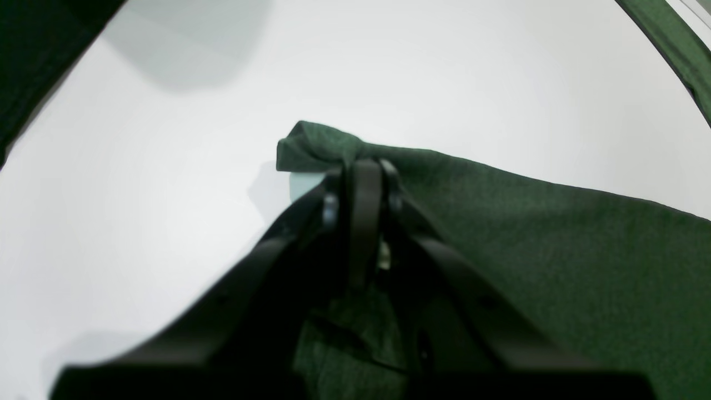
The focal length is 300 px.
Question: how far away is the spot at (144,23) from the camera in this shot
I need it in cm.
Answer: 18.6 centimetres

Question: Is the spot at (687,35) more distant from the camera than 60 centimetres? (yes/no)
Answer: no

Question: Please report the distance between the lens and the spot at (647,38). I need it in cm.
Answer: 28.3 centimetres

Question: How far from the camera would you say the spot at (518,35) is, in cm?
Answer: 24.9 centimetres

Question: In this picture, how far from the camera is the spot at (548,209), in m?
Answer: 0.177 metres

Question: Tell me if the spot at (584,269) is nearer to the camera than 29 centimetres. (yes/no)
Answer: yes

